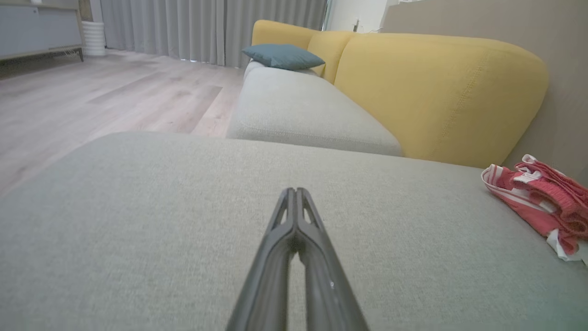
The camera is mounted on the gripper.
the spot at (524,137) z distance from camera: 68 cm
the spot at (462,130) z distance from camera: 63 cm
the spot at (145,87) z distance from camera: 183 cm
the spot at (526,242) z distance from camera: 31 cm
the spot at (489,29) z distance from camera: 83 cm
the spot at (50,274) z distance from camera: 18 cm
